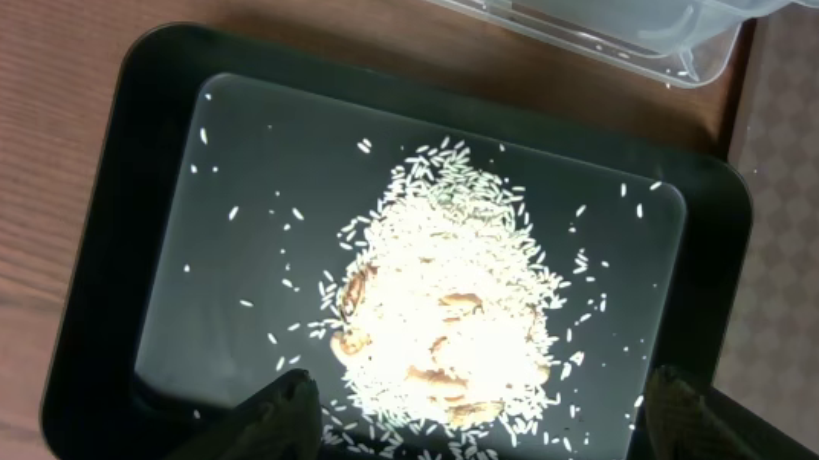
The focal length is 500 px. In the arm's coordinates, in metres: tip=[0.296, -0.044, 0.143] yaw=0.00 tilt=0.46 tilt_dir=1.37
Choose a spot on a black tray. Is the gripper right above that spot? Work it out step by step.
Black tray: at (106, 407)
Where the gripper would land: (446, 286)
Gap right in the picture ≈ -0.154 m
Gap up in the picture ≈ -0.053 m
Picture right, in the arm's axes = (cos(yaw), sin(yaw)) = (cos(0.00), sin(0.00)) = (1.000, 0.000)
Picture up, in the arm's axes = (-sin(yaw), cos(yaw)) = (0.000, 1.000)
Move = gap right × picture right + gap up × picture up = -0.154 × (1.000, 0.000) + (-0.053) × (0.000, 1.000) = (-0.154, -0.053) m
New position = tip + move = (0.296, -0.044) + (-0.154, -0.053) = (0.142, -0.097) m
Length of the move = √((-0.154)² + (-0.053)²) = 0.163 m
Lined up (within 0.02 m)? 0.163 ≥ 0.02, so no
